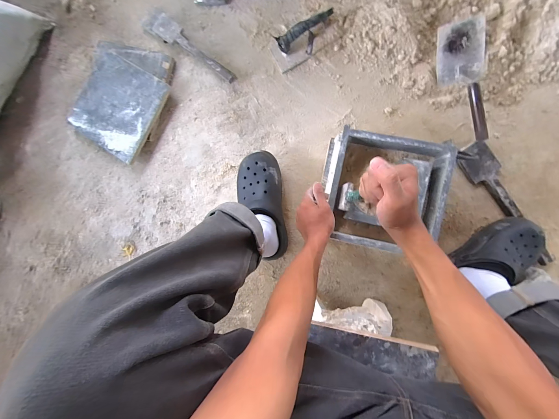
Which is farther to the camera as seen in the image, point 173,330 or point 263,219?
point 263,219

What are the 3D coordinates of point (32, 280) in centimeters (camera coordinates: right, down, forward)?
(-79.4, 23.0, 77.7)

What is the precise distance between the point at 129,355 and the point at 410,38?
0.796m

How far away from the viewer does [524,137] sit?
0.607 meters

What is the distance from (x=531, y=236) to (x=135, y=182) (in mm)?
1017

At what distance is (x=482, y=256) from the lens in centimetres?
53.5

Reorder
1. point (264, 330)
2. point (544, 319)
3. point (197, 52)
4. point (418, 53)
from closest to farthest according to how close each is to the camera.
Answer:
point (264, 330) < point (544, 319) < point (418, 53) < point (197, 52)

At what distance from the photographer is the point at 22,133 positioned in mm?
759

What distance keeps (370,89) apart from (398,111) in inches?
3.62

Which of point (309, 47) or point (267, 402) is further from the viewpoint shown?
point (309, 47)

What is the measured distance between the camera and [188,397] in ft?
0.680

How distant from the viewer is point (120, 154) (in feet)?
2.285

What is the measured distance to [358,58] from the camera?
0.631m

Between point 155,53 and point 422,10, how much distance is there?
2.347 ft

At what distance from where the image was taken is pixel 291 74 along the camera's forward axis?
659 millimetres

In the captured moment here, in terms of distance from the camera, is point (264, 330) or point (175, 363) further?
point (264, 330)

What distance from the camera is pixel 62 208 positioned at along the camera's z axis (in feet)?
2.494

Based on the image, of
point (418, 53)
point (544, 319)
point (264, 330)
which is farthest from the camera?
point (418, 53)

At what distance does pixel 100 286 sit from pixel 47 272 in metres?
0.823

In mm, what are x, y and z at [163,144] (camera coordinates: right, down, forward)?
(-338, -190, 707)

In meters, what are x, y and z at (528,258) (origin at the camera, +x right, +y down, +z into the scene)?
(0.556, 0.110, 0.539)

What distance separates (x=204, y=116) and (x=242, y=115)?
10.9cm

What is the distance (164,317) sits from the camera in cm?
22.2
